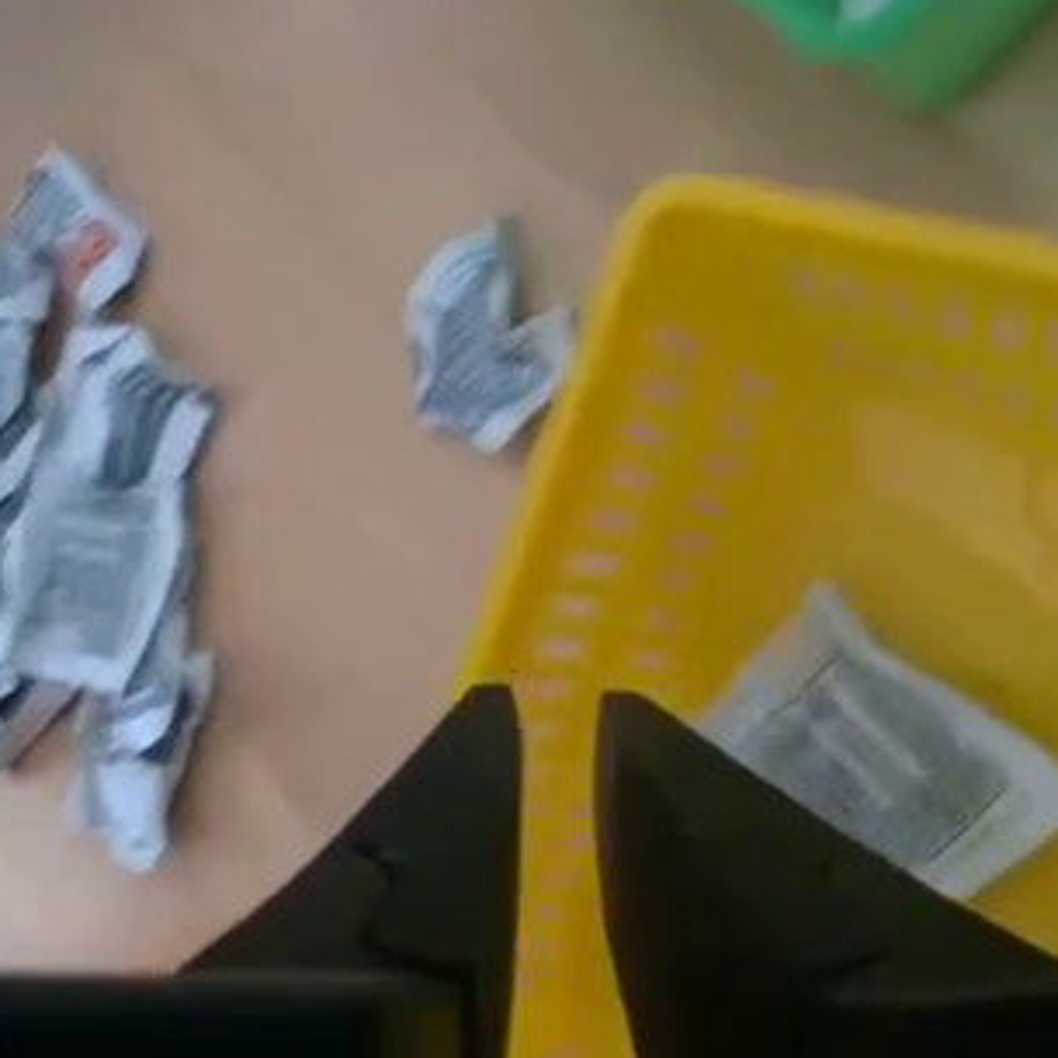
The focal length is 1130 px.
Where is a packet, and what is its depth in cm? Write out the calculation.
Location: (889, 744)
Edges: (757, 653), (1028, 859)
Span in pixels = √((1028 - 757)² + (859 - 653)²) = 340 px
Actual span ≈ 4.9 cm
Depth = focal length × actual span / span in pixels = 1130 × 4.9 / 340 = 16.3 cm
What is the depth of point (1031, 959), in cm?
6.0
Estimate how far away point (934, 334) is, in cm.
15.5
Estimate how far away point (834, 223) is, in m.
0.140
